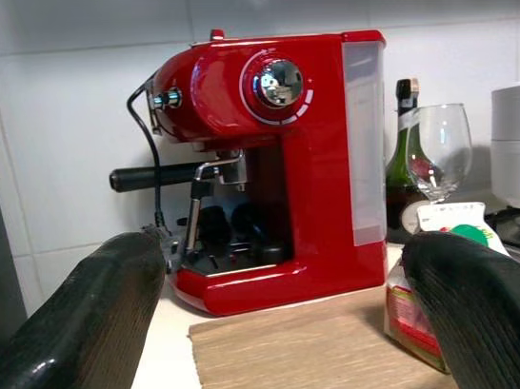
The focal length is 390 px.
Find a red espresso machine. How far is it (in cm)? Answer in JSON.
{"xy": [272, 161], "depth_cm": 43.0}
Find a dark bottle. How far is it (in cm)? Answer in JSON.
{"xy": [406, 124], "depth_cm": 57.3}
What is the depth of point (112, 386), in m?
0.070
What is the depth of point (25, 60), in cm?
53.2
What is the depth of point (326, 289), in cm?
42.1
